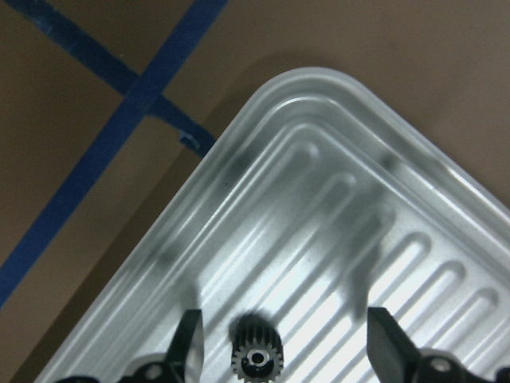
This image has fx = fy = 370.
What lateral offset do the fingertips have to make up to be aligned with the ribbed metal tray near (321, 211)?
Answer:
14 millimetres to the right
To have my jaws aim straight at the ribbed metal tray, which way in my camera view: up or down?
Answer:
up
